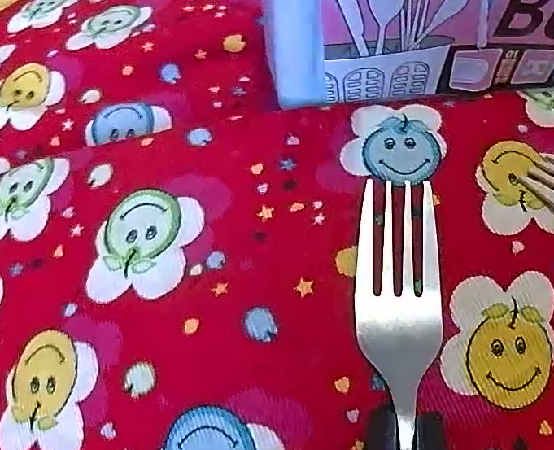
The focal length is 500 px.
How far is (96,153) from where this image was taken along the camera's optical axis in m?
0.174

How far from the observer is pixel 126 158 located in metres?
0.171

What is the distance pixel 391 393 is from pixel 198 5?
189 millimetres

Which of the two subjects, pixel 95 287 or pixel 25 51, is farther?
pixel 25 51

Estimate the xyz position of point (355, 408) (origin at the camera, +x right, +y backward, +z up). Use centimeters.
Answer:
(1.9, -12.0, -4.6)

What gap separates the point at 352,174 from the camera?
155 mm

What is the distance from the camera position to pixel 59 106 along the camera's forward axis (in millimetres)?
200

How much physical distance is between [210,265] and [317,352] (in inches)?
1.61

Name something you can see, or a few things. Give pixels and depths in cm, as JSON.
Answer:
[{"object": "red smiley-flower cloth", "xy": [40, 259], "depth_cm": 15.4}]

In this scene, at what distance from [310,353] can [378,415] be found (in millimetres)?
25

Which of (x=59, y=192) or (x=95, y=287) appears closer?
(x=95, y=287)

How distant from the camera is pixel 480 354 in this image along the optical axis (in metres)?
0.122

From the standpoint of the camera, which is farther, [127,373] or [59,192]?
[59,192]

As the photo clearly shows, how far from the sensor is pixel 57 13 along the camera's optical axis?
0.761 feet

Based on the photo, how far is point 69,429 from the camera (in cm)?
12.4

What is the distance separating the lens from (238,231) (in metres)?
0.150

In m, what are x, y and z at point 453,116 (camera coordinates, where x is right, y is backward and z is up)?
(0.060, -0.167, 0.039)

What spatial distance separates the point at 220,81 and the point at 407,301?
0.425ft
